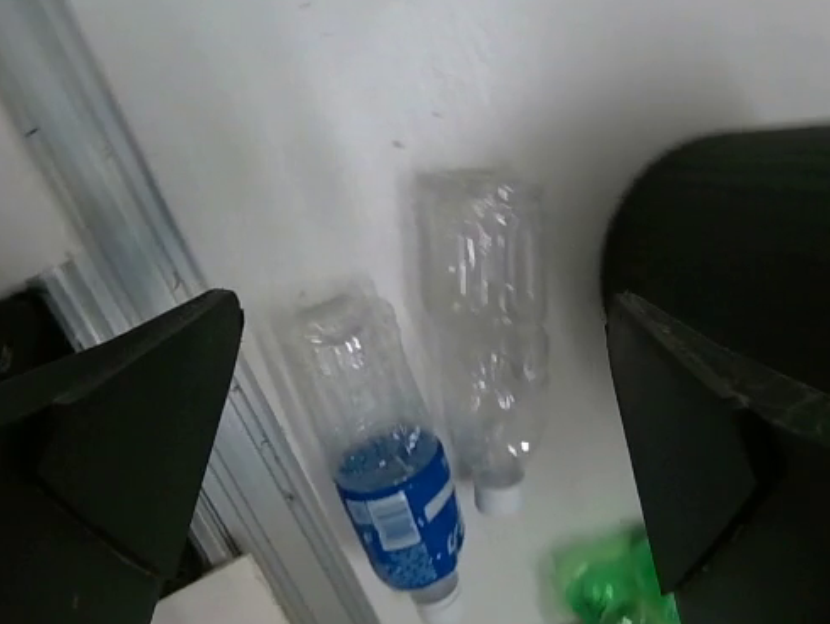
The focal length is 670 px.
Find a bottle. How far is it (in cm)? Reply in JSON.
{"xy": [387, 462], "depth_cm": 38.2}
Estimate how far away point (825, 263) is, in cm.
25.6
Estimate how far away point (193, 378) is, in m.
0.125
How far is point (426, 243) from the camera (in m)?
0.407
